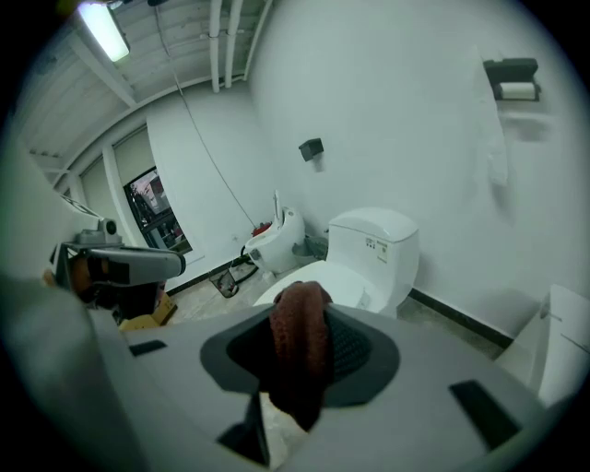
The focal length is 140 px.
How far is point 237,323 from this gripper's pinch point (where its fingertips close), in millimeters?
48

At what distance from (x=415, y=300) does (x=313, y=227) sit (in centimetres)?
118.6

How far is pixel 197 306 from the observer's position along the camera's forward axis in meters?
1.29

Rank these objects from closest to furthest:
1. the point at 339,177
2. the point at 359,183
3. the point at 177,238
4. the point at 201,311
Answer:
the point at 359,183 < the point at 339,177 < the point at 201,311 < the point at 177,238

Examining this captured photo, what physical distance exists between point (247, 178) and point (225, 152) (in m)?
0.48

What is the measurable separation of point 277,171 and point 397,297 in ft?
6.27

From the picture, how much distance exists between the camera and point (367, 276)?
0.52 m

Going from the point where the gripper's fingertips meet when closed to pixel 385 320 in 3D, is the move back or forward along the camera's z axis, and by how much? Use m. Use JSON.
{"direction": "back", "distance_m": 0.044}

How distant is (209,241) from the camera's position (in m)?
1.78

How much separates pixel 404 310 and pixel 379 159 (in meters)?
0.89

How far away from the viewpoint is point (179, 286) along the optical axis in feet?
5.53

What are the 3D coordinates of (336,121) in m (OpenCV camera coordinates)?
(0.221, -0.694, 0.692)

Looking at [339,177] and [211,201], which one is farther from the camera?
[211,201]

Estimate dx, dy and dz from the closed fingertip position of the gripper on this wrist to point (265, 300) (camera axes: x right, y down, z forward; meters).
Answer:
(-0.141, 0.224, 0.444)

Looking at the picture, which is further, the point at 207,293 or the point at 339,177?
the point at 207,293

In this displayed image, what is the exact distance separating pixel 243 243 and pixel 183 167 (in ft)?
4.49

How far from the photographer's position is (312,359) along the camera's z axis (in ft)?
0.23

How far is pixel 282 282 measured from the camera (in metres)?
0.62

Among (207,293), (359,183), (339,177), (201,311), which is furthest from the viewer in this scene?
(207,293)

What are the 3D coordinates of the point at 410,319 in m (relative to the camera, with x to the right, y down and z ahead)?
(0.651, 0.496, 0.610)

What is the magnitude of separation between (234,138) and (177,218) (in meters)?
1.35

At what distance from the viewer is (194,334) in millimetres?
47

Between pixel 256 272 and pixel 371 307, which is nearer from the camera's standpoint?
pixel 371 307

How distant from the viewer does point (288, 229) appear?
129.2 cm

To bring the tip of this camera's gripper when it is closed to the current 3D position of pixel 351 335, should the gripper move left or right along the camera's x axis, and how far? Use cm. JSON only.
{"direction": "right", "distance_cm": 3.4}

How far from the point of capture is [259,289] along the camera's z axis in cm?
132.7

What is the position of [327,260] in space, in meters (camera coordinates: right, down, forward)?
(0.155, 0.140, 0.750)
